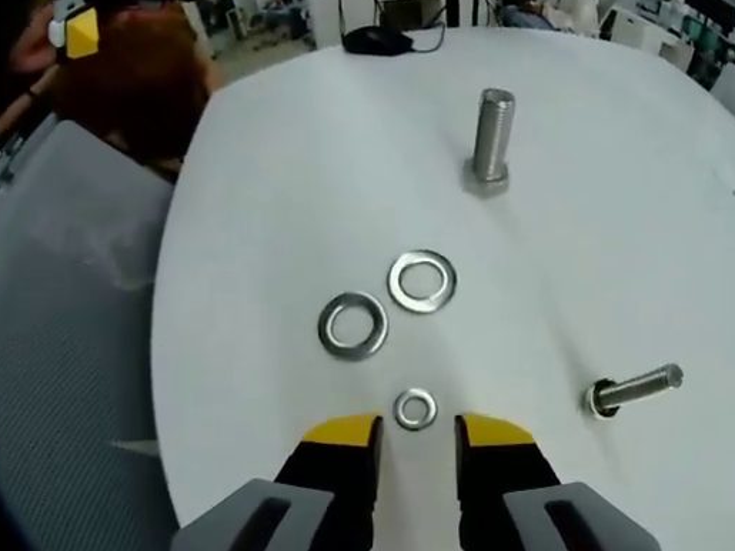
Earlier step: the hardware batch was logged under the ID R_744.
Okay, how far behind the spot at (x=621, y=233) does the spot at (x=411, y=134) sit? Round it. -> Around 3 inches.
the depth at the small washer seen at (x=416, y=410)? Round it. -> Around 5 inches.
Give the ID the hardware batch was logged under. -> R_744
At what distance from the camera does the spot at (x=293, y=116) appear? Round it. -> Around 11 inches.
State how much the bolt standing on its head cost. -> The photo can't tell me what that bolt cost.
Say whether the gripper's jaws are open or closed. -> Open
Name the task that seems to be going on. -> Picking up or sorting small metal hardware
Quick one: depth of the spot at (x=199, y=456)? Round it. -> Around 5 inches.
